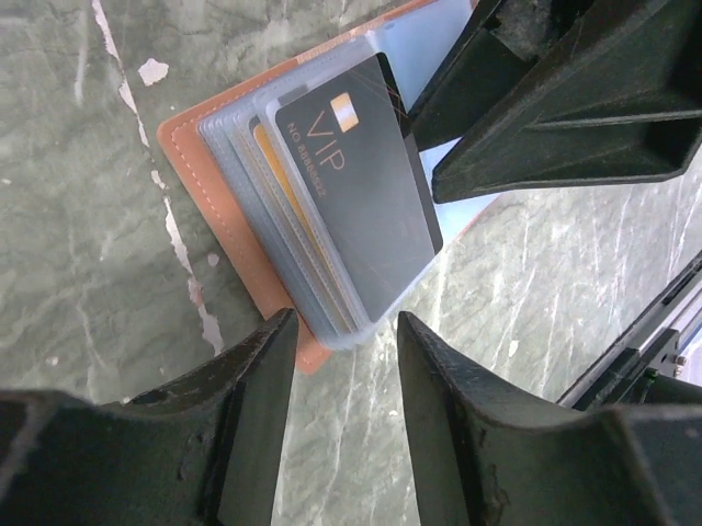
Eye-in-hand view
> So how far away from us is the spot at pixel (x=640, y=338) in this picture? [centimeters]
Around 41.8cm.
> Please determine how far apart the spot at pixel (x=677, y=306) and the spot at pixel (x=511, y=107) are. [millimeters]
The distance is about 486mm.
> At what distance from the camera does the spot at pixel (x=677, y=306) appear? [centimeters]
About 47.7cm from the camera.
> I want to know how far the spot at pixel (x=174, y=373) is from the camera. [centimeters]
Approximately 14.3cm.
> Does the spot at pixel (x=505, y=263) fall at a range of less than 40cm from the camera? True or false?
true
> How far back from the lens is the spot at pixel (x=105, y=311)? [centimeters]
About 12.8cm from the camera.
